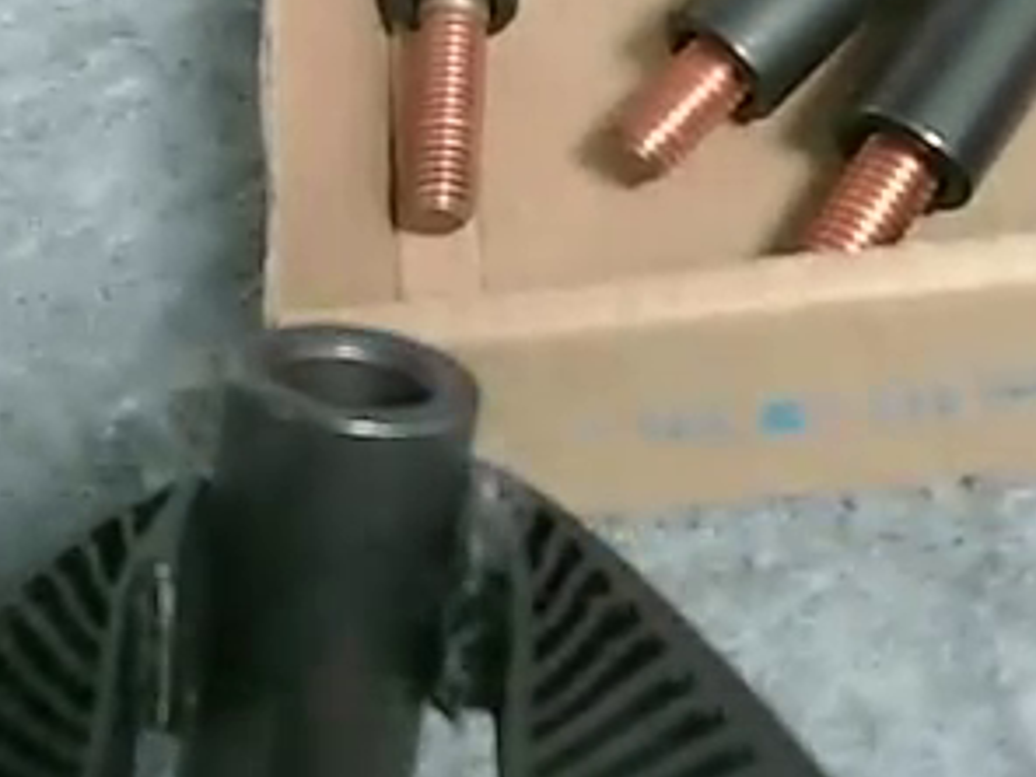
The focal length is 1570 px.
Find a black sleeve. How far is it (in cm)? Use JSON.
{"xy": [327, 586], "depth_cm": 11.4}
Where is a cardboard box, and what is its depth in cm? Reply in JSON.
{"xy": [890, 362], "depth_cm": 14.1}
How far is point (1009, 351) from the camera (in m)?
0.139
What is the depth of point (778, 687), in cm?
16.4
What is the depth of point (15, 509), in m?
0.194
